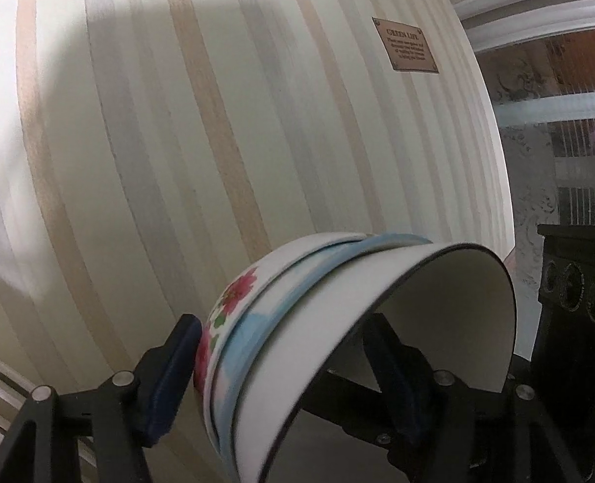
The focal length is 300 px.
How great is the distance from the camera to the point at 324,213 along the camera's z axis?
0.21 metres

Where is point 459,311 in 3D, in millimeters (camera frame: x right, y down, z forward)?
(80, 34, 129)

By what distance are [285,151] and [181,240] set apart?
3.44 inches

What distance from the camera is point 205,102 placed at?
0.524ft

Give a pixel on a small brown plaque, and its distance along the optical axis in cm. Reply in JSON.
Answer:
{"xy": [405, 45], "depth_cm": 24.5}

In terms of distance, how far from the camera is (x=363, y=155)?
0.730ft

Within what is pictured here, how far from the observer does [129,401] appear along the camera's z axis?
0.07 metres

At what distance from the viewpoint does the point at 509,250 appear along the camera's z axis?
386 mm

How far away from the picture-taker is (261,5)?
6.62 inches

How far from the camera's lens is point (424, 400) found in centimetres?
7.0

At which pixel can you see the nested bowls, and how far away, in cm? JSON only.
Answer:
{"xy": [328, 348], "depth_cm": 6.0}

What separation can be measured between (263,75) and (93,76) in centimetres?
10.9

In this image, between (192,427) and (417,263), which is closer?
(417,263)

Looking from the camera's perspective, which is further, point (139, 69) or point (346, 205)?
point (346, 205)

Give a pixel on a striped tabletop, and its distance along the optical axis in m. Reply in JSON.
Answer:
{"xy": [142, 142], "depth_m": 0.145}

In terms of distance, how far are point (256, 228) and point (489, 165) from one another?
0.34 metres

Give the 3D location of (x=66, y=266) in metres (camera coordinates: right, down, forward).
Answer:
(-0.126, 0.014, 0.128)

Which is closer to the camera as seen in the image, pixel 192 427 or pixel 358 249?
pixel 358 249

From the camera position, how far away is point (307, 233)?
0.664ft

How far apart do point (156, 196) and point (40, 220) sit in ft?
0.23

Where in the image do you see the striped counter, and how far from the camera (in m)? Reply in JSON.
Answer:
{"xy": [83, 152], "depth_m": 0.128}
